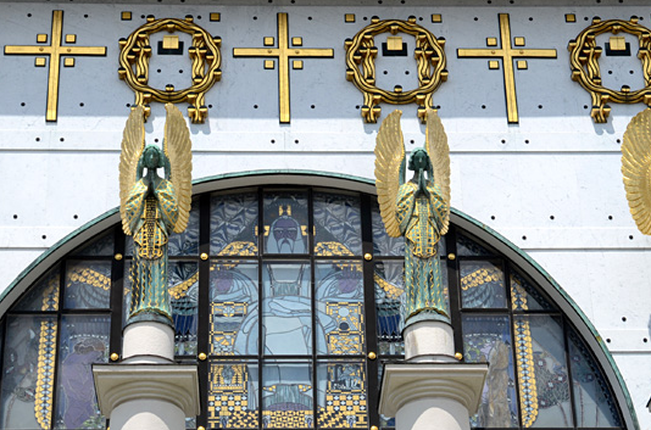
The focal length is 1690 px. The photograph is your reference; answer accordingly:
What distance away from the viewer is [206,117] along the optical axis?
14547mm

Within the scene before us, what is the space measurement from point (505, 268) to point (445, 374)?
2.79 metres

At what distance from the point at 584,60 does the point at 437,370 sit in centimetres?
453

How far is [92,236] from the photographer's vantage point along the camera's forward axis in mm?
14039

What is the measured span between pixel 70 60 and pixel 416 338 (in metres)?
4.66

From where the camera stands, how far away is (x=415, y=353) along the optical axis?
11762mm

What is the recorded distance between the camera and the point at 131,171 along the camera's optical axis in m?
12.8

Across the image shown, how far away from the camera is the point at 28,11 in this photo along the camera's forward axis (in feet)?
49.3

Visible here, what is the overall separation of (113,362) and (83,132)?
9.47ft

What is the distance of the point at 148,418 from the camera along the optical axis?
11.3m

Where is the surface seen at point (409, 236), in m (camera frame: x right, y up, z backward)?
(0.61, -0.16, -12.33)

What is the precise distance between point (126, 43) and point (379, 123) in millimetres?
2341

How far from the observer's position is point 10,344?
13.6 m

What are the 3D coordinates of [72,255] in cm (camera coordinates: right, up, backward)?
(-209, -33, -1400)

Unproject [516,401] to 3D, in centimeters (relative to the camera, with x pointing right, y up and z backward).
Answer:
(151, -148, -1341)

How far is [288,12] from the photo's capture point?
15138 mm

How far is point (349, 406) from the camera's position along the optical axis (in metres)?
13.3

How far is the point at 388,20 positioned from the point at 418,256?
355cm
